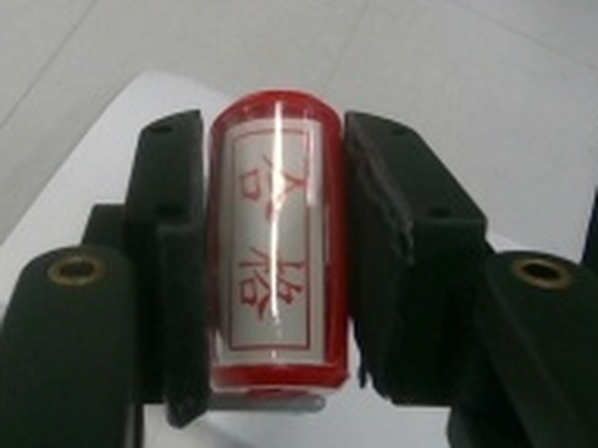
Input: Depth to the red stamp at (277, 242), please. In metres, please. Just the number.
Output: 0.102
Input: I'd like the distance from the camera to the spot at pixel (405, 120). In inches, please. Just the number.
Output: 10.2
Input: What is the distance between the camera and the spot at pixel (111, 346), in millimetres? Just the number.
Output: 66
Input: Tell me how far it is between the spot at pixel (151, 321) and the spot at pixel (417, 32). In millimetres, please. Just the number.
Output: 222
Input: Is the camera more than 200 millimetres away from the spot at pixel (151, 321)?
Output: No
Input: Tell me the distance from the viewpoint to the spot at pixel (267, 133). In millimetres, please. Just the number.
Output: 108
